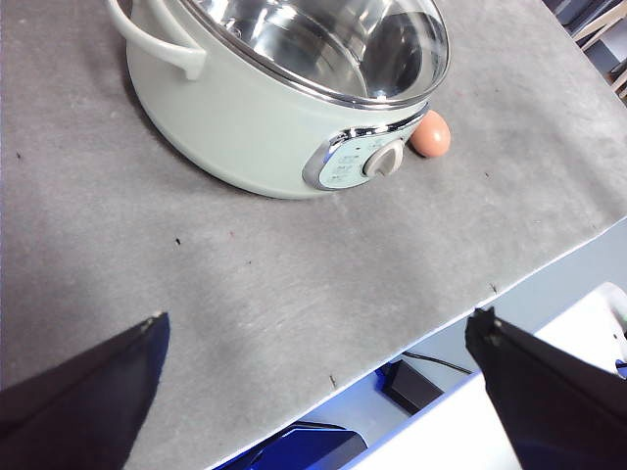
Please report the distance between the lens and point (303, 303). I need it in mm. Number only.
362
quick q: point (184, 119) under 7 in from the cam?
Nope.
